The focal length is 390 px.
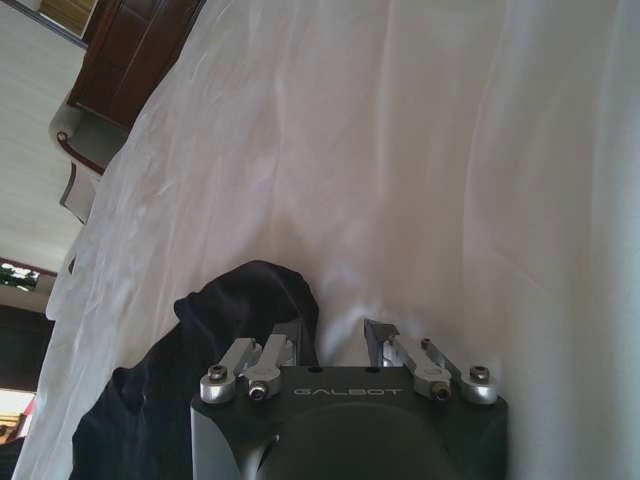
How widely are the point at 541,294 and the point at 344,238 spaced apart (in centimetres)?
13.6

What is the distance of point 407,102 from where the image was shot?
24.6 cm

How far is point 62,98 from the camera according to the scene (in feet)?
9.700

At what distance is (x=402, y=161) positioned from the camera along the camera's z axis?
9.14 inches

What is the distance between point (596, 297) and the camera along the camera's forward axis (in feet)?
0.395

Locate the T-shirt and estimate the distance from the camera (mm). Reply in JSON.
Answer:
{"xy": [221, 330], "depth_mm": 324}

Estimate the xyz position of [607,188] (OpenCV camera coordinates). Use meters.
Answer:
(0.095, -0.018, 0.126)

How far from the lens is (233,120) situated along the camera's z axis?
489 millimetres

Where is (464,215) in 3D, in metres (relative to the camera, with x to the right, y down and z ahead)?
(0.068, -0.013, 0.177)

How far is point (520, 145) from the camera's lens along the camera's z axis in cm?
16.5

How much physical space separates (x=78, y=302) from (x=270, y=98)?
2.501 feet

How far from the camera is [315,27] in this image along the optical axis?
1.291ft

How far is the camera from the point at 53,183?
3384 mm

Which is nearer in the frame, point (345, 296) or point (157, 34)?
point (345, 296)

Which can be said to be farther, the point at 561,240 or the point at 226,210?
the point at 226,210

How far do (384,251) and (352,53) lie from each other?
0.635 feet

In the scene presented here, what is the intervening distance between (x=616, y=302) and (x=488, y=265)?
0.047 metres

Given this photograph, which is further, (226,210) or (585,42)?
(226,210)
